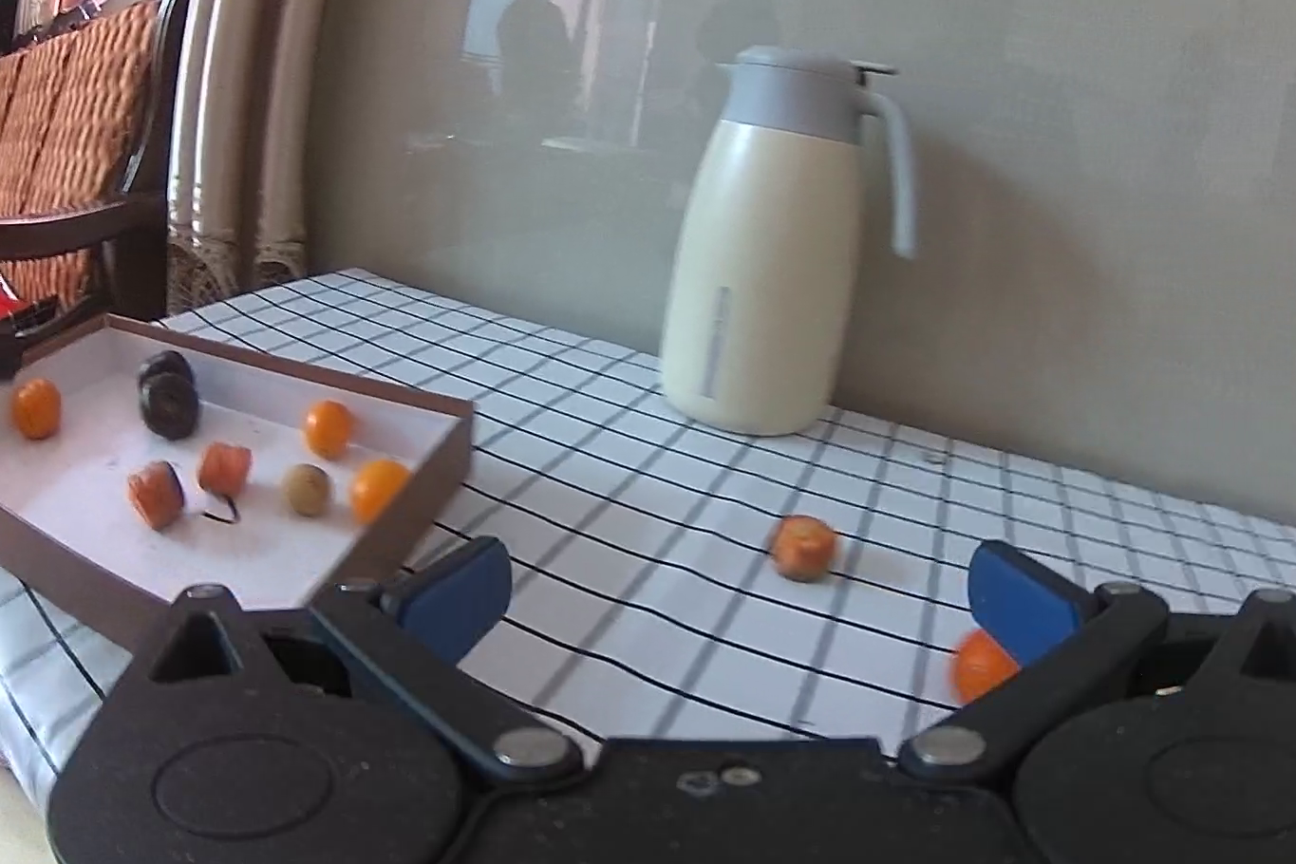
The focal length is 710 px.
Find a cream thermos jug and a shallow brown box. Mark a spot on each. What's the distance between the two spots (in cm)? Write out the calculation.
Cream thermos jug: at (757, 312), depth ≈ 48.3 cm
Shallow brown box: at (250, 411), depth ≈ 38.1 cm
Gap in the image plane ≈ 33.9 cm
Depth gap = 48.3 - 38.1 = 10.2 cm
Total distance = √(gap in the image plane² + depth gap²) = √(33.9² + 10.2²) = 35.4 cm
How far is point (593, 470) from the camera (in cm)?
43.4
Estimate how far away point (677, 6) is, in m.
0.571
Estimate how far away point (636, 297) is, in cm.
65.5
